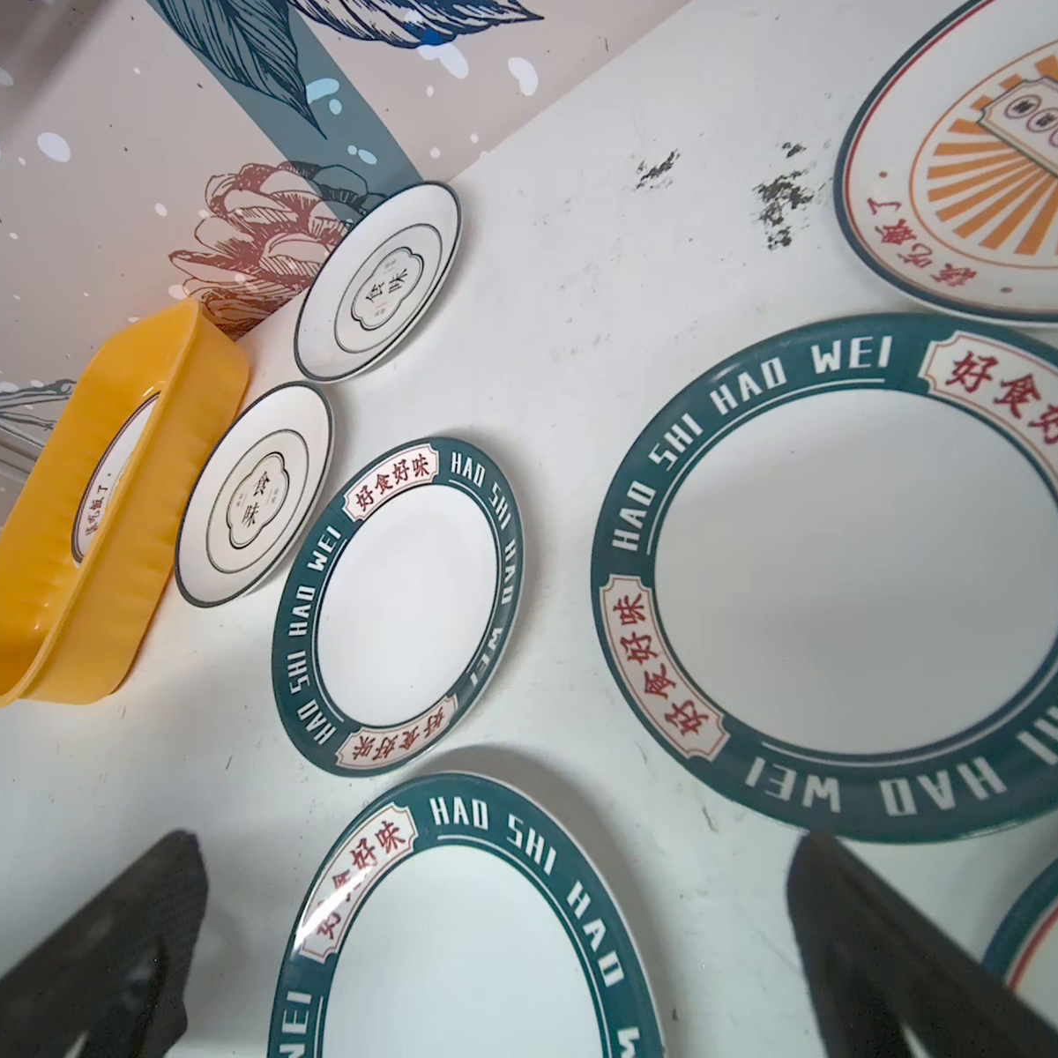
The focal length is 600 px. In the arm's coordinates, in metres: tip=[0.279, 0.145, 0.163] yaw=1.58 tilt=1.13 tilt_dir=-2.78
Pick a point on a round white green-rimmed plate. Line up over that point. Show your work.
Round white green-rimmed plate: pixel (461, 945)
Spot straight below the gripper: (747, 881)
Gap right in the image ~ -0.115 m
Gap up in the image ~ -0.019 m
Image right, in the arm's axes = (cos(yaw), sin(yaw)) = (cos(1.58), sin(1.58)) = (-0.009, 1.000)
Image up, in the arm's axes = (-sin(yaw), cos(yaw)) = (-1.000, -0.009)
Move = gap right * image right + gap up * image up = -0.115 * (-0.009, 1.000) + (-0.019) * (-1.000, -0.009) = (0.020, -0.115) m
New position = tip + move = (0.279, 0.145) + (0.020, -0.115) = (0.299, 0.030) m
Length of the move = sqrt(0.020**2 + (-0.115)**2) = 0.117 m
Lined up already (within 0.02 m)? 0.117 >= 0.02, so no
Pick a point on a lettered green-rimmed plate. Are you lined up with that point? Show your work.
Lettered green-rimmed plate: pixel (397, 611)
Spot straight below the gripper: (747, 881)
Gap right in the image ~ -0.164 m
Gap up in the image ~ 0.129 m
Image right, in the arm's axes = (cos(yaw), sin(yaw)) = (cos(1.58), sin(1.58)) = (-0.009, 1.000)
Image up, in the arm's axes = (-sin(yaw), cos(yaw)) = (-1.000, -0.009)
Move = gap right * image right + gap up * image up = -0.164 * (-0.009, 1.000) + 0.129 * (-1.000, -0.009) = (-0.128, -0.165) m
New position = tip + move = (0.279, 0.145) + (-0.128, -0.165) = (0.151, -0.020) m
Length of the move = sqrt((-0.128)**2 + (-0.165)**2) = 0.209 m
Lined up (within 0.02 m)? 0.209 >= 0.02, so no
